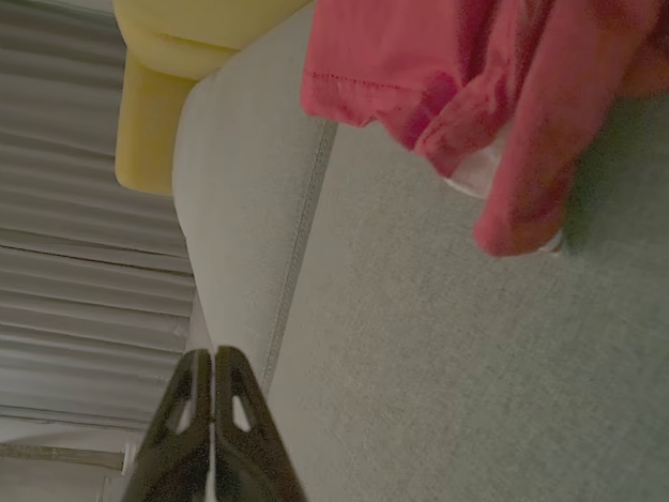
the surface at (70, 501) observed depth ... 2.93m
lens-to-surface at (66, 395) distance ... 3.64m
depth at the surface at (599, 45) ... 0.14m
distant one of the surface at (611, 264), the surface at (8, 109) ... The surface at (8, 109)
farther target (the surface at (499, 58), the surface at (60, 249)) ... The surface at (60, 249)
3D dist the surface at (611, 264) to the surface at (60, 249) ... 3.81m
